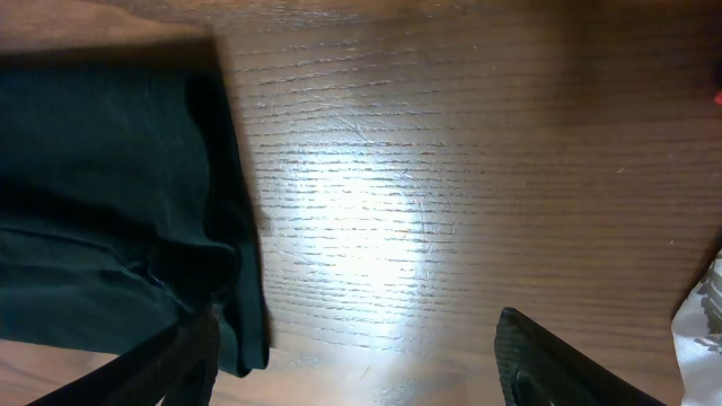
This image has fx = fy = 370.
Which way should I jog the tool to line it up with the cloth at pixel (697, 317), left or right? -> right
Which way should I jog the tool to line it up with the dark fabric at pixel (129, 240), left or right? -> left
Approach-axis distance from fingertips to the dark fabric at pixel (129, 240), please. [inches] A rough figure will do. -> about 3 in
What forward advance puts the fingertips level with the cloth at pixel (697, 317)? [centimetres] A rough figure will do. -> about 5 cm
